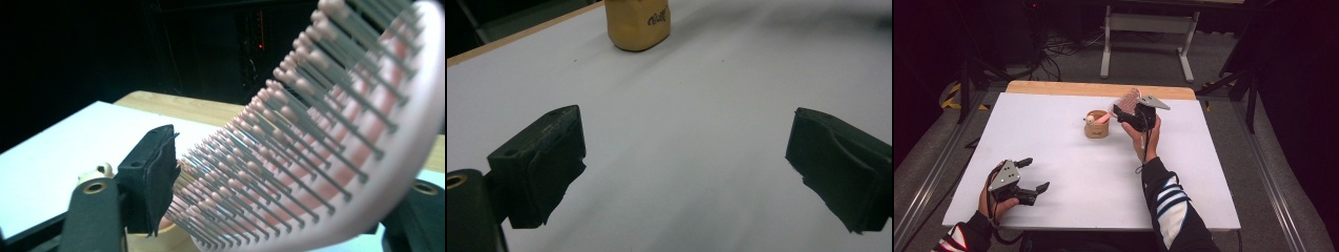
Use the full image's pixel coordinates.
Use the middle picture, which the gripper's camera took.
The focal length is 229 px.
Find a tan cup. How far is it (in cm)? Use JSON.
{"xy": [638, 24], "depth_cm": 26.2}
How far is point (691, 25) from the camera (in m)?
0.334
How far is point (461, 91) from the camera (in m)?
0.258
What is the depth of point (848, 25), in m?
0.290
